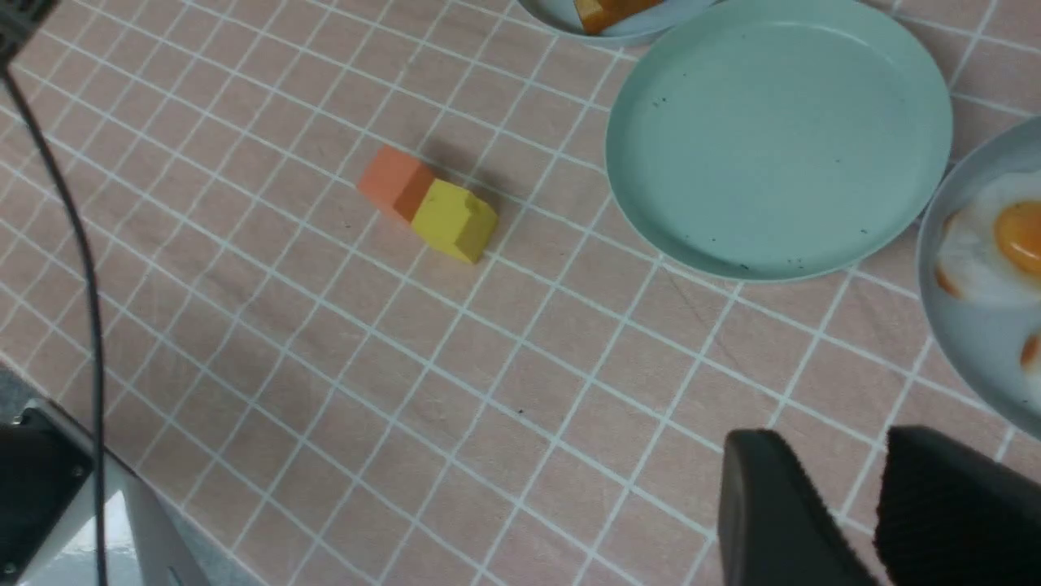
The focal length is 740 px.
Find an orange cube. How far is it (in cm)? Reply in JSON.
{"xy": [395, 181], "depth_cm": 47.3}
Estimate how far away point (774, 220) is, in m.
0.426
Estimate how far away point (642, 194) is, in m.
0.452
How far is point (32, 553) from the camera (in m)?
0.500
